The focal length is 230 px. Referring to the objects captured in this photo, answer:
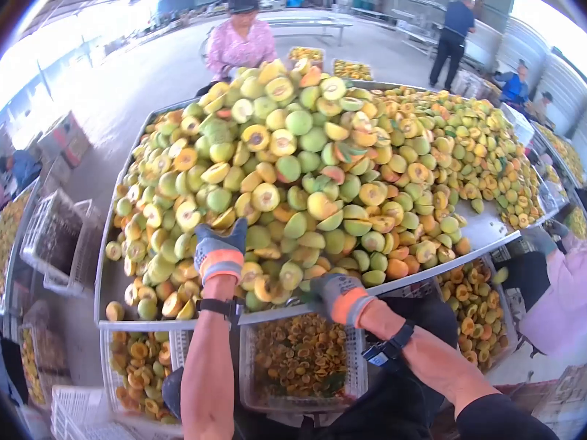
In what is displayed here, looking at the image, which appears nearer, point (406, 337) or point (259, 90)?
point (406, 337)

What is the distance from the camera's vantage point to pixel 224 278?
14.25 inches

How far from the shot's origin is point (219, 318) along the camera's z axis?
12.66 inches

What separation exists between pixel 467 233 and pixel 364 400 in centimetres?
63.0

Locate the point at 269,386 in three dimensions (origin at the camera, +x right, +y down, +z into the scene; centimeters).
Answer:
(-8.9, 57.4, 62.1)

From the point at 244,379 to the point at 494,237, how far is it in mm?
978

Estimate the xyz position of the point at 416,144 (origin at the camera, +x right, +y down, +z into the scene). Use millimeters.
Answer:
(395, -248, 621)

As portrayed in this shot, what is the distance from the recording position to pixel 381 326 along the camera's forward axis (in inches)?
13.14

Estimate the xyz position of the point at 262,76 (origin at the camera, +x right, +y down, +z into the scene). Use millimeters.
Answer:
(-74, -333, 441)

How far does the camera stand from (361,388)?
0.491m

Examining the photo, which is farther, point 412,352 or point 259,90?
point 259,90

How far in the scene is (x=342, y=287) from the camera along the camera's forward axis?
1.332 ft

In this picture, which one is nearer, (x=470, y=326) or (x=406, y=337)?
(x=406, y=337)

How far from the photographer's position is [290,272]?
0.495 m

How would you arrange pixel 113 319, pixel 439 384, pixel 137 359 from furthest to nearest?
pixel 137 359 > pixel 113 319 > pixel 439 384

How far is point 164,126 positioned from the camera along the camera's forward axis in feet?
1.804

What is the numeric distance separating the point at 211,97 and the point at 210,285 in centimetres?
49.7

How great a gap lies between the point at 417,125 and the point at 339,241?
1.542 feet

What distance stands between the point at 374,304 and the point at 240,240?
271 mm

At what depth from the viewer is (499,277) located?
1.968 ft

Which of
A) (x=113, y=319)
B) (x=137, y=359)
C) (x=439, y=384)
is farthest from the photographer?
(x=137, y=359)

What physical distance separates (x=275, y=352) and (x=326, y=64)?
2126 mm

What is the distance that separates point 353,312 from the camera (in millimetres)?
363
